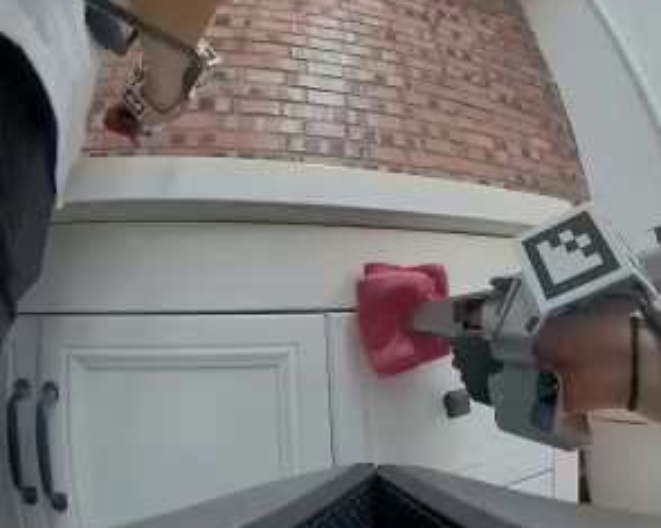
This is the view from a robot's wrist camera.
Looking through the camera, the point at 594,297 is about 18.1 centimetres away.
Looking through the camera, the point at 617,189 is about 101.0 centimetres away.
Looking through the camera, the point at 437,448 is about 33.0 centimetres away.
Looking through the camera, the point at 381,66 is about 107.8 centimetres away.
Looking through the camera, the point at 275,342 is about 32.6 centimetres away.
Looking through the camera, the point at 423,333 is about 29.4 centimetres away.
